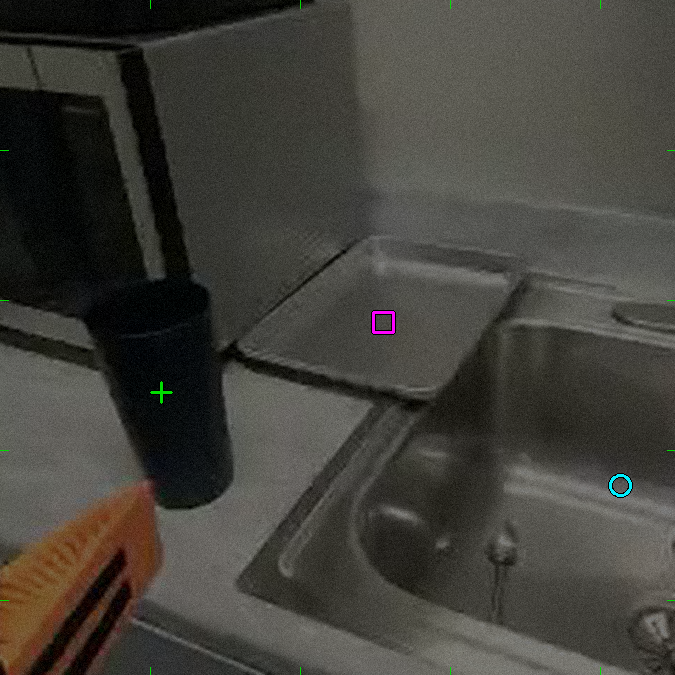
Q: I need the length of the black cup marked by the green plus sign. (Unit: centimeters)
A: approximately 18.5 cm
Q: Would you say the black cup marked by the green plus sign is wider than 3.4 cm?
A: yes
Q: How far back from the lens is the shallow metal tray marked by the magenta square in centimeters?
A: approximately 78.0 cm
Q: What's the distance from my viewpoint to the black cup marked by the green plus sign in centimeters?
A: approximately 47.5 cm
